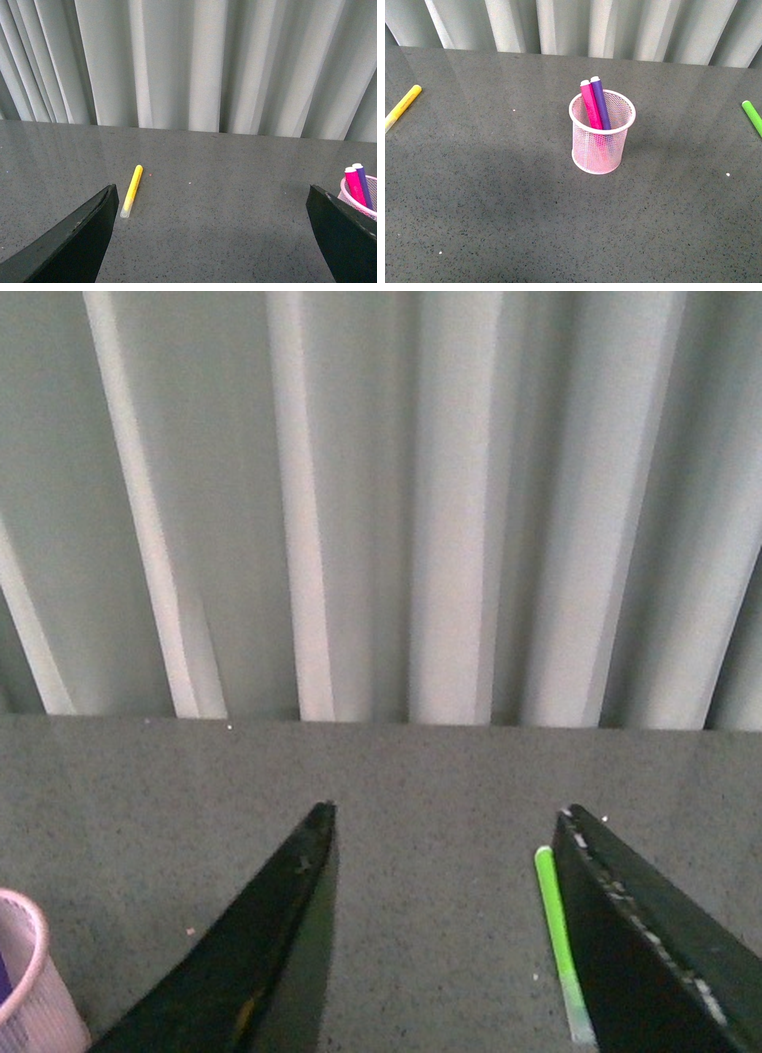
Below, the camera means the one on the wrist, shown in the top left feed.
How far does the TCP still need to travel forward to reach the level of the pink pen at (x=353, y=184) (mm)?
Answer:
196 millimetres
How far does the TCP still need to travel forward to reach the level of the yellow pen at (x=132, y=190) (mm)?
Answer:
259 millimetres
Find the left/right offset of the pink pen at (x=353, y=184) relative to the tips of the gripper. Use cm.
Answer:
right by 24.0 centimetres
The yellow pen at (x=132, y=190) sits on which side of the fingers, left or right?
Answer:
left
